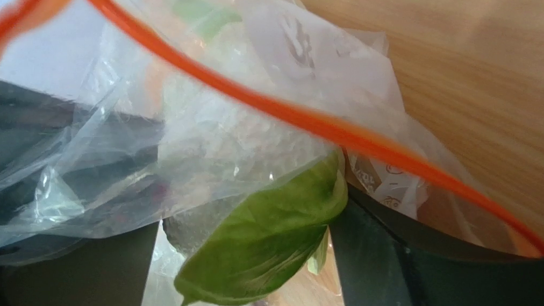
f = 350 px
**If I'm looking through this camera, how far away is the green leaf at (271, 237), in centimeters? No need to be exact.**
11

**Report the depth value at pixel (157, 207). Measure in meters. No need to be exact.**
0.12

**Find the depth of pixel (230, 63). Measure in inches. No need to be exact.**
5

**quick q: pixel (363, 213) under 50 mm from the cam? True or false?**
false

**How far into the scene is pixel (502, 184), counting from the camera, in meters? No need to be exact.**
0.10

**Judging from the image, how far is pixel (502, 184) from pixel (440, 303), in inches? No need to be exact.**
2

